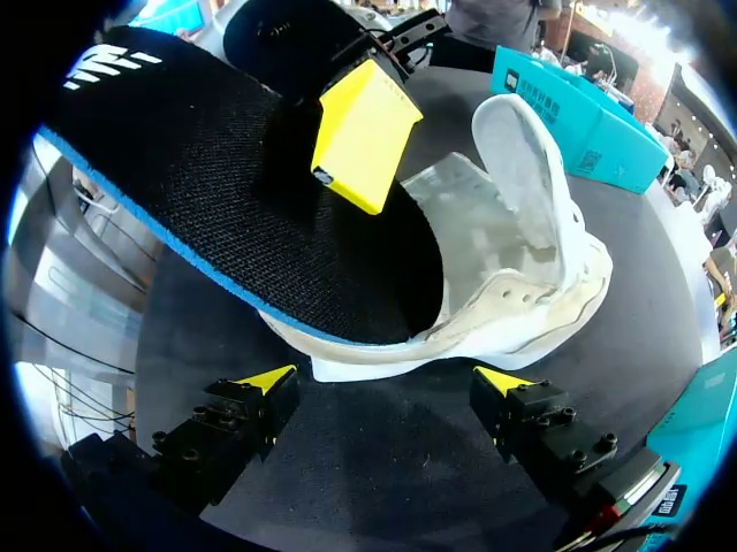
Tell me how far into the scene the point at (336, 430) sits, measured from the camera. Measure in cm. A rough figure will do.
roughly 16 cm
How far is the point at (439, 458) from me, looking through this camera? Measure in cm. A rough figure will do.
roughly 15 cm
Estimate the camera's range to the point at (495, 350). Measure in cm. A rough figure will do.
roughly 14 cm
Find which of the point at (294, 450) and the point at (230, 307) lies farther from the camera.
the point at (230, 307)
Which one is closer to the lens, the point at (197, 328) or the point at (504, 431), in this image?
the point at (504, 431)
